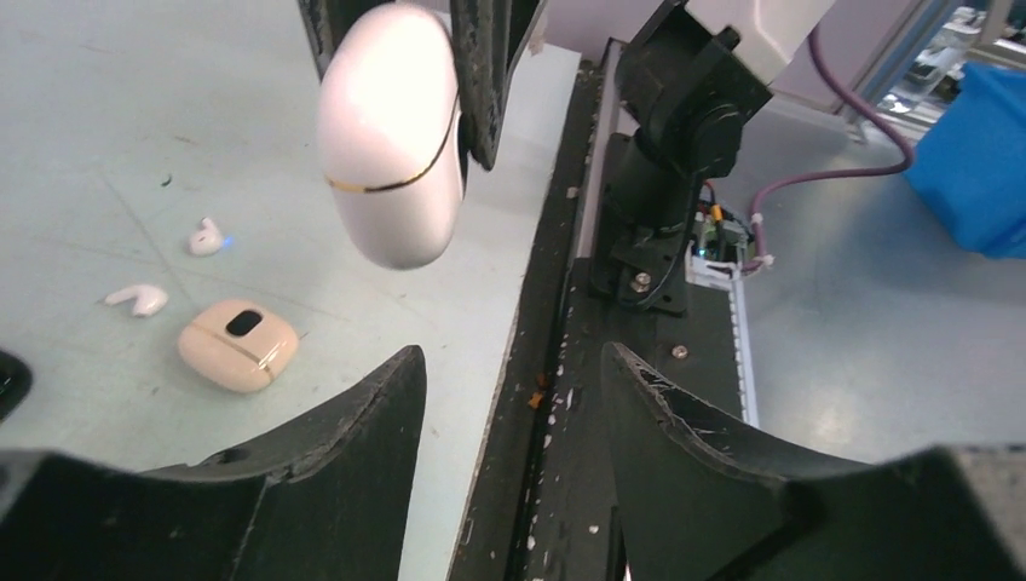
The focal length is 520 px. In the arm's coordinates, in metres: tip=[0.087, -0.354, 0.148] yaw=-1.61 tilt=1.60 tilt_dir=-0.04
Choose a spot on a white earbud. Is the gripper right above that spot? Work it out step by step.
White earbud: at (151, 297)
Spot straight below the gripper: (454, 514)
Gap right in the picture ≈ -0.174 m
Gap up in the picture ≈ 0.099 m
Picture right, in the arm's axes = (cos(yaw), sin(yaw)) = (cos(-1.61), sin(-1.61)) = (-0.039, -0.999)
Picture up, in the arm's axes = (-sin(yaw), cos(yaw)) = (0.999, -0.039)
Move = gap right × picture right + gap up × picture up = -0.174 × (-0.039, -0.999) + 0.099 × (0.999, -0.039) = (0.106, 0.170) m
New position = tip + move = (0.087, -0.354) + (0.106, 0.170) = (0.193, -0.184) m
Distance to move = √(0.106² + 0.170²) = 0.200 m
Lined up (within 0.02 m)? 0.200 ≥ 0.02, so no
